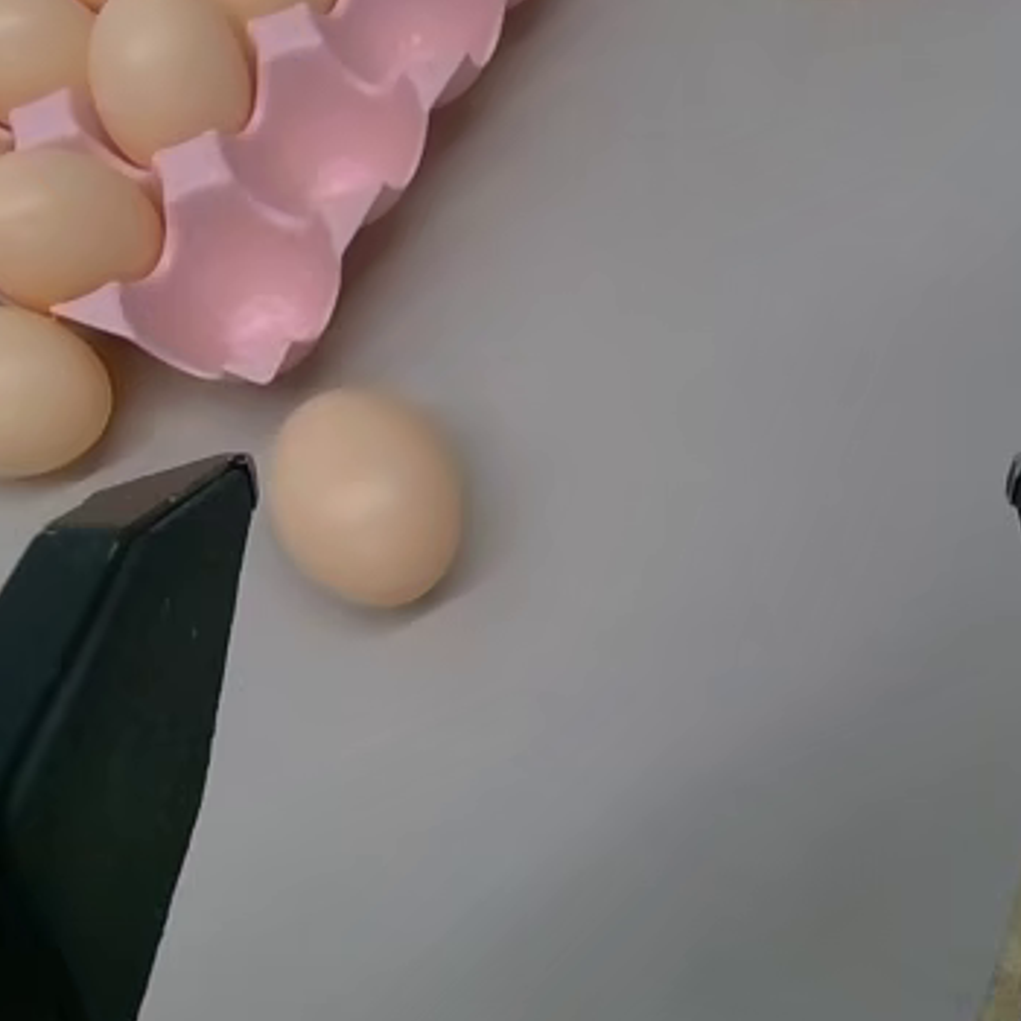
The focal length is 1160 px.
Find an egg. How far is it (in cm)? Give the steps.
Location: (363, 471)
Endpoints: (364, 392), (364, 605)
Apparent span = 605 - 392 = 213 px
Actual span ~ 4.3 cm
Depth = focal length * actual span / apparent span = 1160 * 4.3 / 213 = 23.4 cm
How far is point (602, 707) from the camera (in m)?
0.23
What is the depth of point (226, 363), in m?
0.27
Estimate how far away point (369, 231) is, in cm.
29.8
